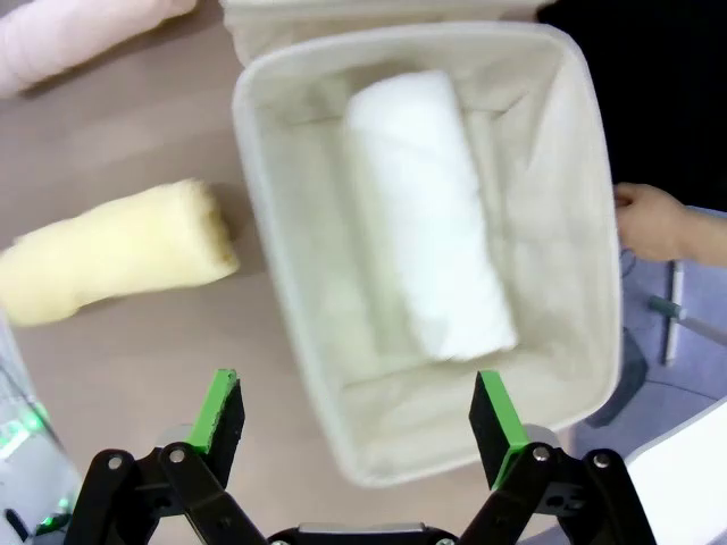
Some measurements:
Query: From where the camera sits, does the white towel near (431, 217) lie nearer than pixel (331, 283)?
Result: yes
Query: Distance of pixel (492, 402) from the lens?
Result: 11.8 cm
Query: Find which of pixel (208, 66) and pixel (632, 328) lies farther from the camera.
Result: pixel (632, 328)
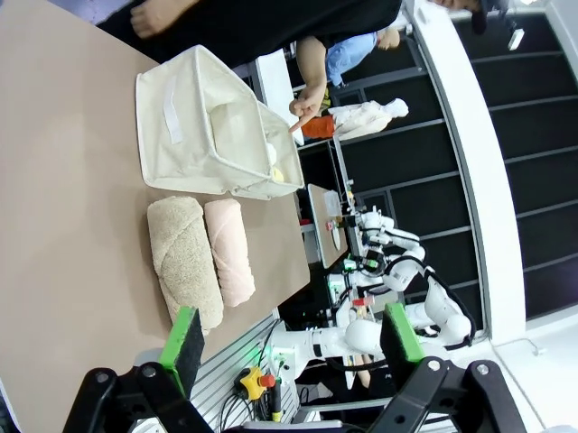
Query: From where the camera sits, does the pale roll near (237, 135) lie nearer than the basket near (176, 118)?
Result: no
Query: Distance of pixel (411, 271) from the lens?
Result: 121.3 cm
Query: Find which of pixel (228, 365) and pixel (494, 317) lies farther from the camera.
Result: pixel (494, 317)
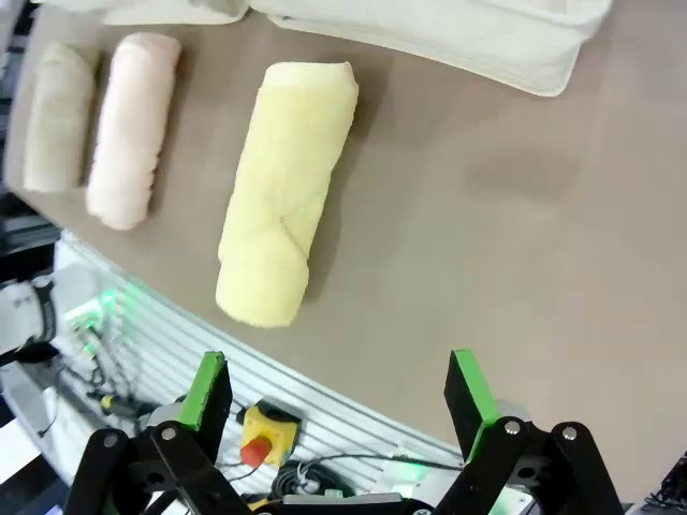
Query: From where the camera sits, does pixel (200, 460) lie nearer than pixel (463, 187)?
Result: yes
Query: Distance of the yellow towel near (284, 193) from the lens?
Result: 28.6 cm
Query: Find which of pixel (483, 62) and pixel (496, 332) lies farther from the camera.
Result: pixel (496, 332)
